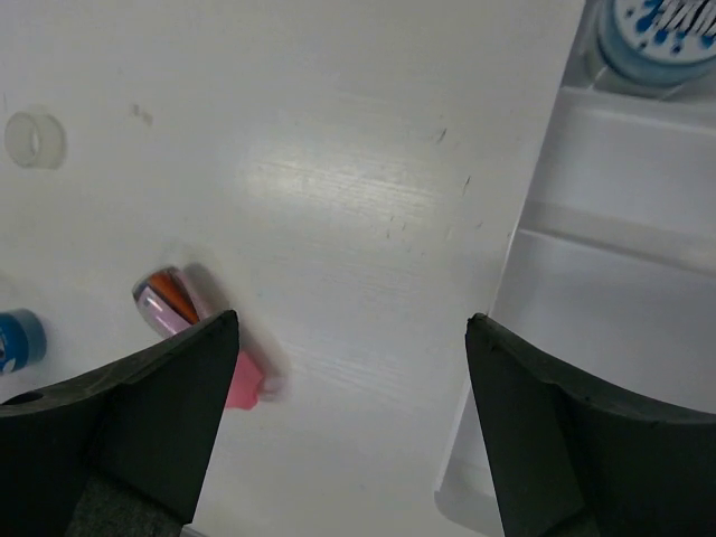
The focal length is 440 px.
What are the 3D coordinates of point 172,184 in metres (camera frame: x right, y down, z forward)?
(-0.166, -0.069, 0.372)

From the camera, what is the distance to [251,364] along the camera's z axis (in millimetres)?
353

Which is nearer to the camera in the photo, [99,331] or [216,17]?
[216,17]

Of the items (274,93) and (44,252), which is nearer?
(274,93)

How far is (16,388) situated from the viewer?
0.486 meters

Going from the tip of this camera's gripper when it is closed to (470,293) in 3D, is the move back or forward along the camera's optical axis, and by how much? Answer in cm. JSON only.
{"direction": "forward", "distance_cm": 15.1}

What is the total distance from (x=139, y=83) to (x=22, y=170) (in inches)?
6.78

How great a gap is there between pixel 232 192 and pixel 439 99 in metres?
0.177

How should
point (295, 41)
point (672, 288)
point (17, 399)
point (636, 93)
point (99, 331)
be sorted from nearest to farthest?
point (17, 399), point (636, 93), point (672, 288), point (295, 41), point (99, 331)

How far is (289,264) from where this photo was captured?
1.133ft

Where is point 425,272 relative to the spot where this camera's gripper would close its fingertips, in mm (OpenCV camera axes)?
(46, -14, 160)

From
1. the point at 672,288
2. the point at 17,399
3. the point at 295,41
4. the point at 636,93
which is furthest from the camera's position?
the point at 295,41

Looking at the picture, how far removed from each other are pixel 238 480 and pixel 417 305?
24.0cm

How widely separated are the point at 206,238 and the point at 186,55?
0.486 feet

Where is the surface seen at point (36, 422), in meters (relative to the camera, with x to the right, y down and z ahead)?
(-0.045, 0.022, 0.060)

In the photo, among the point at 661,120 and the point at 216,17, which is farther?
the point at 216,17

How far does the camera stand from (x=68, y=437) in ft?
0.216

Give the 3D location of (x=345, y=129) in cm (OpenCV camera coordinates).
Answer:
(-1.6, -9.7, 31.4)

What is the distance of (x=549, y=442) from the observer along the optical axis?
0.266 feet

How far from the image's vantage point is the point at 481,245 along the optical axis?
11.56 inches

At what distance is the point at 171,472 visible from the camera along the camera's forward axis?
10.0cm

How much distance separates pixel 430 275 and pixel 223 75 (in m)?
0.223

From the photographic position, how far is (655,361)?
265mm

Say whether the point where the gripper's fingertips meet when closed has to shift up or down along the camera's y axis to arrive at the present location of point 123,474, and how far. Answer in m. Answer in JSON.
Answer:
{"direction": "down", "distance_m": 0.020}

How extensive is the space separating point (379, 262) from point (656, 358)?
0.608 feet

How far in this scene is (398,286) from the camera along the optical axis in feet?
1.041

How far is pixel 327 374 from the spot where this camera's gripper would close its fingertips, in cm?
21.1
